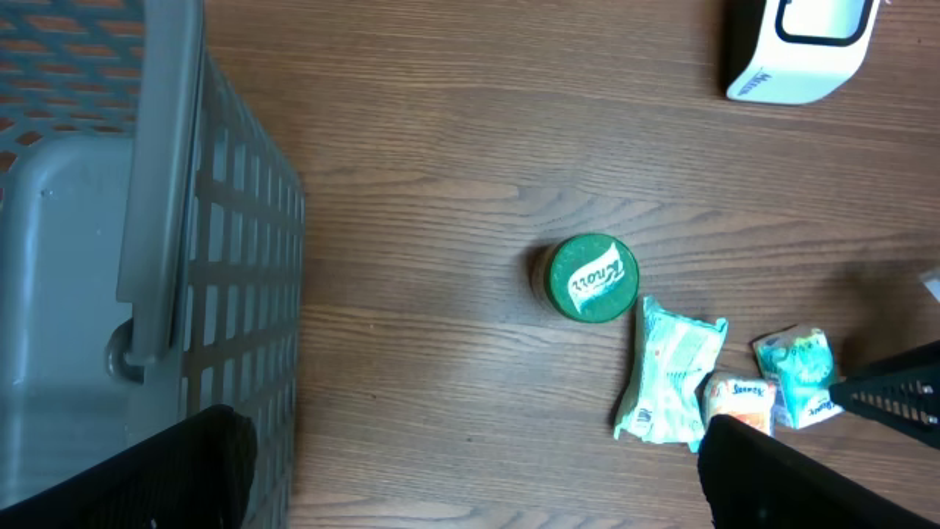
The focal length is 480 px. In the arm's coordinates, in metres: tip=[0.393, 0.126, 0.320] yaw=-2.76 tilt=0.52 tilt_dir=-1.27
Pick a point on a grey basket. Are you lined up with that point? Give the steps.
Grey basket: pixel (152, 196)
Going straight down, the gripper lands at: (453, 327)
Error right in the picture ≈ -0.098 m
Error up in the picture ≈ 0.057 m
Picture right, in the arm's axes = (cos(yaw), sin(yaw)) = (cos(-2.76), sin(-2.76)) = (-0.928, -0.372)
Picture up, in the arm's axes = (-sin(yaw), cos(yaw)) = (0.372, -0.928)
Move = error right × picture right + error up × picture up = -0.098 × (-0.928, -0.372) + 0.057 × (0.372, -0.928) = (0.112, -0.016) m
New position = tip + move = (0.393, 0.126) + (0.112, -0.016) = (0.505, 0.110) m
Distance to move = √(0.112² + (-0.016)²) = 0.113 m
Lined up (within 0.02 m)? 0.113 ≥ 0.02, so no
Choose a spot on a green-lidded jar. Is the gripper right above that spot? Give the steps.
Green-lidded jar: pixel (585, 274)
Going straight down, the gripper lands at: (453, 327)
Error right in the picture ≈ 0.092 m
Error up in the picture ≈ 0.043 m
Picture right, in the arm's axes = (cos(yaw), sin(yaw)) = (cos(-2.76), sin(-2.76)) = (-0.928, -0.372)
Picture up, in the arm's axes = (-sin(yaw), cos(yaw)) = (0.372, -0.928)
Move = error right × picture right + error up × picture up = 0.092 × (-0.928, -0.372) + 0.043 × (0.372, -0.928) = (-0.069, -0.074) m
New position = tip + move = (0.393, 0.126) + (-0.069, -0.074) = (0.324, 0.052) m
Distance to move = √((-0.069)² + (-0.074)²) = 0.101 m
Lined up (within 0.02 m)? 0.101 ≥ 0.02, so no
